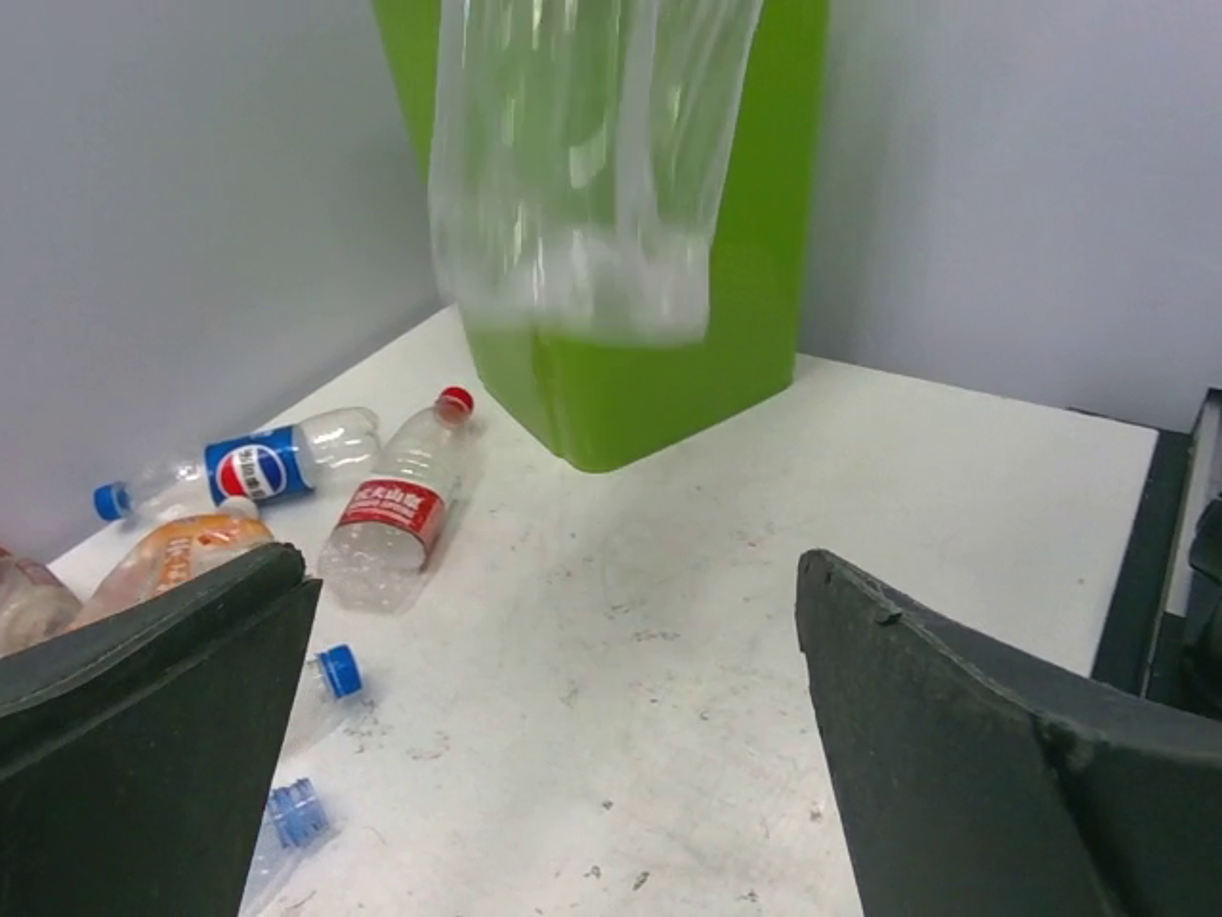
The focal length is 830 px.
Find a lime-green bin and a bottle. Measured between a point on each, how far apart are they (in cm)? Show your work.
Lime-green bin: pixel (606, 400), depth ≈ 63.2 cm
Bottle: pixel (386, 533), depth ≈ 57.6 cm
Gap in the image plane ≈ 18.3 cm
Depth gap = 63.2 − 57.6 = 5.6 cm
Distance = √(gap in the image plane² + depth gap²) = √(18.3² + 5.6²) = 19.1 cm
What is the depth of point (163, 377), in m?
0.713
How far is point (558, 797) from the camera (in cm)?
44.9
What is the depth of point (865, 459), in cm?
64.9
